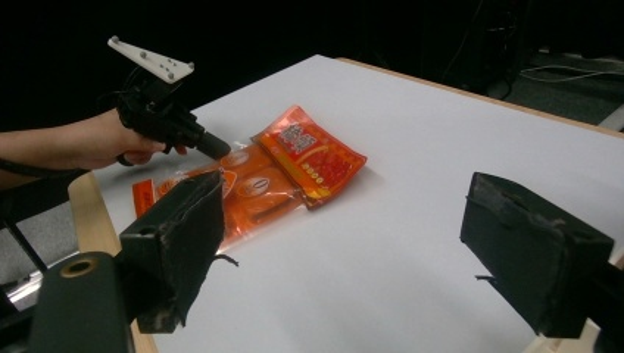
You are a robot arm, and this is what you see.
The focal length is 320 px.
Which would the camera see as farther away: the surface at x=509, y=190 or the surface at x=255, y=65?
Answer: surface at x=255, y=65
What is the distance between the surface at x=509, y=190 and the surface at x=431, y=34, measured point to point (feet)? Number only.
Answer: 5.0
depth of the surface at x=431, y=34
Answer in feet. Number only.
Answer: 4.5
